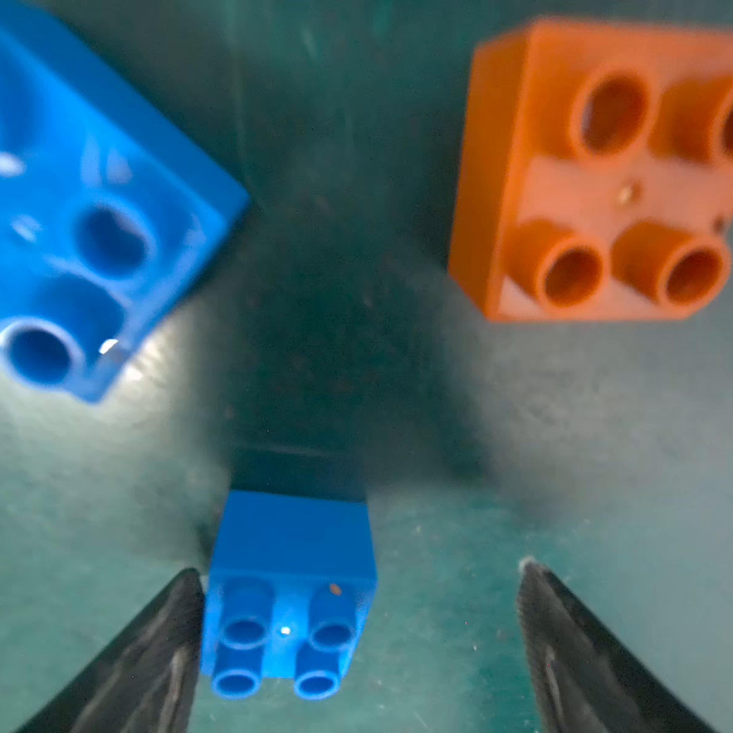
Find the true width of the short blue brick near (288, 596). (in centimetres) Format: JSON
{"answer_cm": 3.1}
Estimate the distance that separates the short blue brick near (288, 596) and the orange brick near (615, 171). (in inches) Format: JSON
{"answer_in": 3.3}
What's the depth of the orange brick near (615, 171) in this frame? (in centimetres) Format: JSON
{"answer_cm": 5.1}
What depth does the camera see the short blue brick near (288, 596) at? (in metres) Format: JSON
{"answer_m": 0.079}
